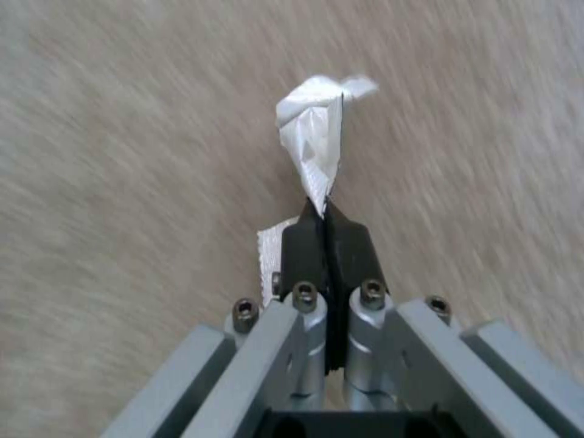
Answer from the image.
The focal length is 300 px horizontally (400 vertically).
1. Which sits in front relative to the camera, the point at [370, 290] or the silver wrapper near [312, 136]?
point at [370, 290]
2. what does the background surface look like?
it's a plain beige-brown surface that looks like carpet, blurred by motion.
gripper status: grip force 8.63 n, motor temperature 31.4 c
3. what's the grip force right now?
the grip force is 8.63 n.
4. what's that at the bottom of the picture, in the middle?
it's a gripper with grey metal arms and black fingertips.
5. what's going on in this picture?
a gripper with black fingertips and grey metal arms is pinching a crumpled, shiny white wrapper-like piece above a blurry beige-brown surface.
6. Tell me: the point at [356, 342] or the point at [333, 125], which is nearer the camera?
point at [356, 342]
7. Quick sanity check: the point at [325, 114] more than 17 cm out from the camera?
no
